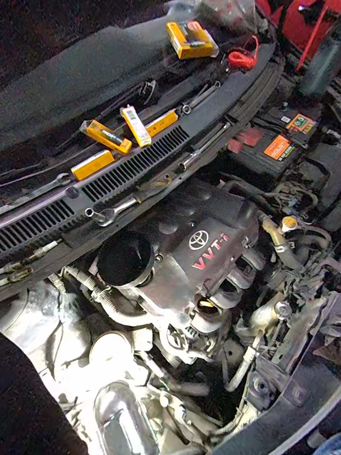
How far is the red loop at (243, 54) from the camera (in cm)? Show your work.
Edge pixels: (252, 35), (252, 68)
Actual size parallel to the image plane ≈ 9.7 cm
Size in the image = 68 - 35 = 33 px
Focal length ≈ 210 px
Depth = focal length * actual size / size in the image = 210 * 9.7 / 33 = 61.7 cm
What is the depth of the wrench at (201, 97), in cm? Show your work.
Edge pixels: (182, 113), (219, 81)
Actual size parallel to the image plane ≈ 12.6 cm
Size in the image = sqrt((219 - 182)^2 + (113 - 81)^2) = 49 px
Depth = focal length * actual size / size in the image = 210 * 12.6 / 49 = 54.0 cm
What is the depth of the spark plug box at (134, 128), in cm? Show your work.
Edge pixels: (125, 107), (147, 146)
Actual size parallel to the image plane ≈ 9.5 cm
Size in the image = sqrt((147 - 125)^2 + (146 - 107)^2) = 45 px
Depth = focal length * actual size / size in the image = 210 * 9.5 / 45 = 44.3 cm
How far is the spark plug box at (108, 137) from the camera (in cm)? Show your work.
Edge pixels: (82, 122), (130, 150)
Actual size parallel to the image plane ≈ 11.3 cm
Size in the image = sqrt((130 - 82)^2 + (150 - 122)^2) = 56 px
Depth = focal length * actual size / size in the image = 210 * 11.3 / 56 = 42.4 cm
